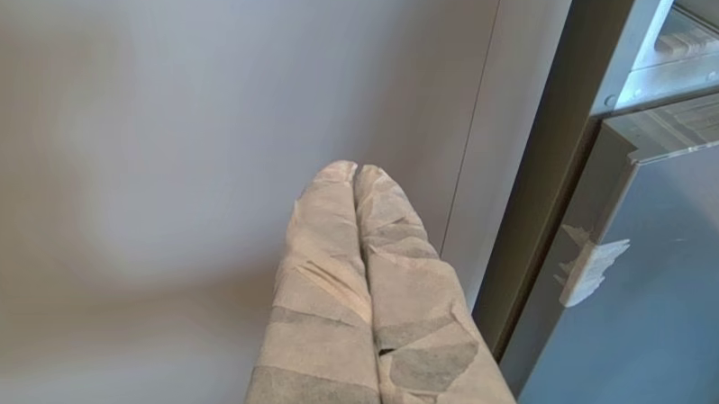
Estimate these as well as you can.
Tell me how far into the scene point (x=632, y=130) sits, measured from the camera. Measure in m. The depth is 0.522 m.
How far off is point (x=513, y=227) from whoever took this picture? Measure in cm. The depth is 67.6 cm.
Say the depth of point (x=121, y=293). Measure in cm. Roughly 46.2 cm.
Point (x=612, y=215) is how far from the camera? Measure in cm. Point (x=612, y=215) sits about 54.2 cm away.
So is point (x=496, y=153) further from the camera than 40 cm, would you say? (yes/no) yes
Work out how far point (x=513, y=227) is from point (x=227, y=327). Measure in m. They're about 0.336 m apart.
